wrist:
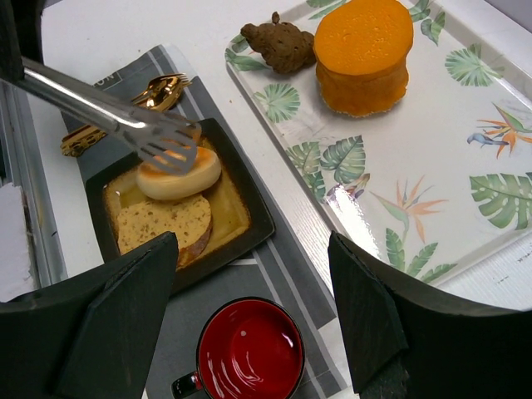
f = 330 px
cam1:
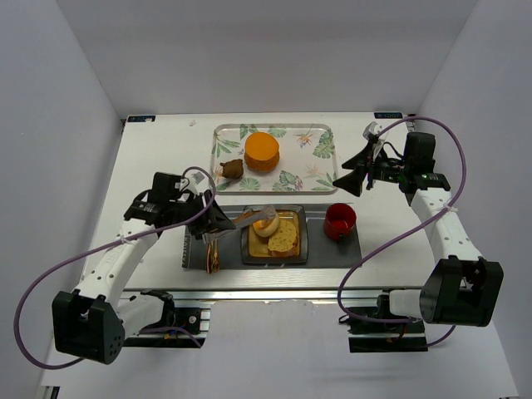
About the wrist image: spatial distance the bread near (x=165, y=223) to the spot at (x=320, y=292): 0.19 metres
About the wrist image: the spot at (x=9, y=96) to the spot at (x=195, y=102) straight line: 0.36 metres
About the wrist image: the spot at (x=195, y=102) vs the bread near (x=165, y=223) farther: the spot at (x=195, y=102)
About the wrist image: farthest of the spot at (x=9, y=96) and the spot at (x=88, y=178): the spot at (x=9, y=96)
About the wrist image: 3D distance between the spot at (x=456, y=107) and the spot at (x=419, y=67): 0.08 metres
